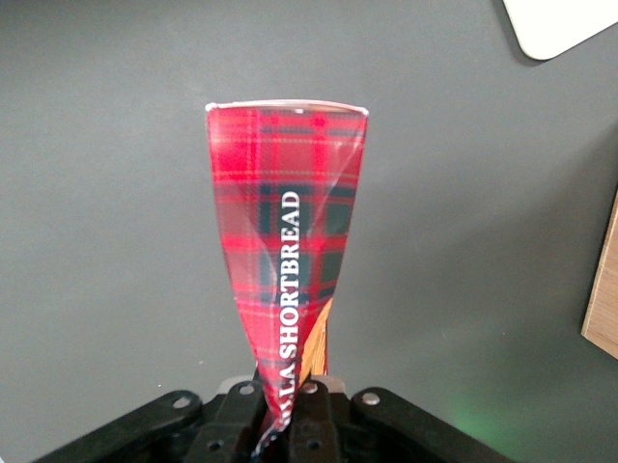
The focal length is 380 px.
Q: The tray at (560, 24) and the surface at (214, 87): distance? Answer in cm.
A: 46.4 centimetres
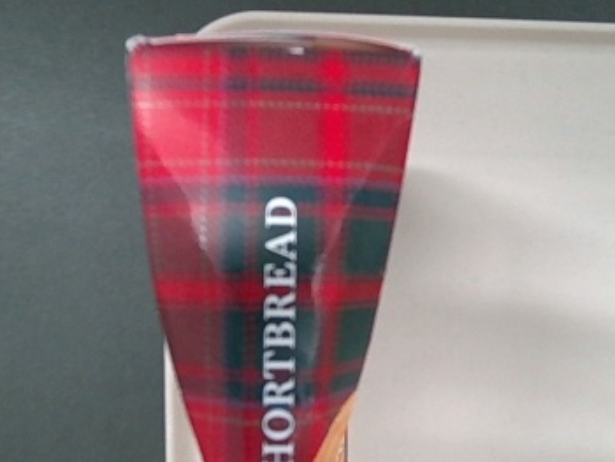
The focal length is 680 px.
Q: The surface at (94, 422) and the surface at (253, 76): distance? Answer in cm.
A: 21.2 centimetres
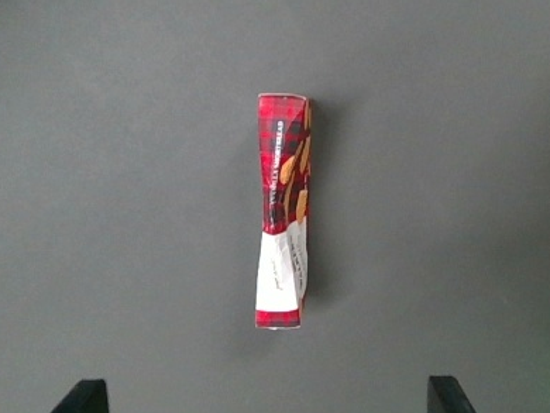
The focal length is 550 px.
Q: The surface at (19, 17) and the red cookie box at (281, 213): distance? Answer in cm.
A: 35.1 centimetres
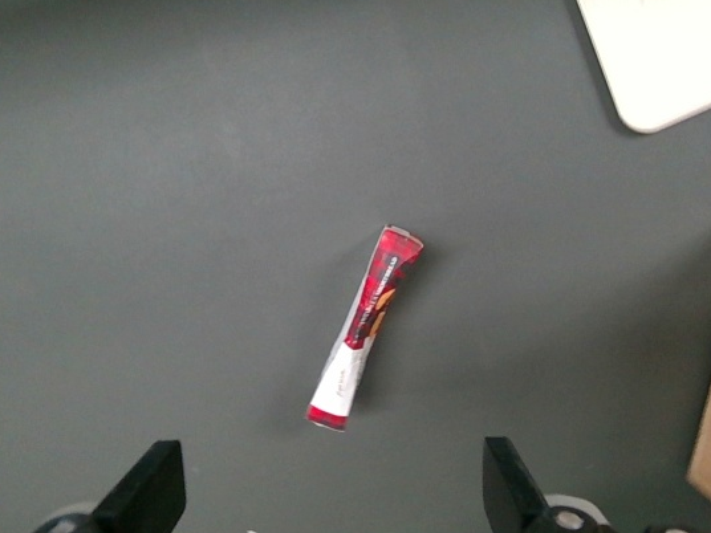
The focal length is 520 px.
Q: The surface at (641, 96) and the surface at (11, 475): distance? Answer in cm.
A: 88.2 centimetres
